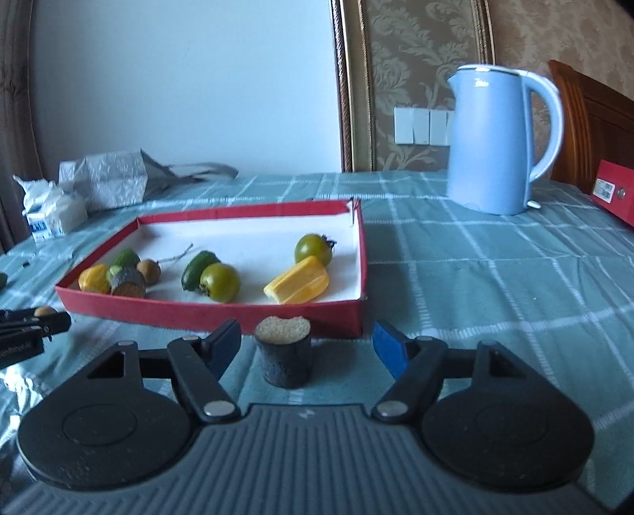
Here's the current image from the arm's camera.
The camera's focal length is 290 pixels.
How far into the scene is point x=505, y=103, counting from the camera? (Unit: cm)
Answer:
Approximately 32 cm.
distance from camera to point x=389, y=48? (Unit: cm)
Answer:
Around 55 cm.
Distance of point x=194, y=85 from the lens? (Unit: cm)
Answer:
Approximately 71 cm.
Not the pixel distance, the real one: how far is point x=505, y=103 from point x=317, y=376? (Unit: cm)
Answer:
They're about 44 cm apart.
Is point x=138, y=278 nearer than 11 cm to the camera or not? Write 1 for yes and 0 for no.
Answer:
0
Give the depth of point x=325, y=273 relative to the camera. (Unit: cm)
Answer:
Looks like 24 cm.
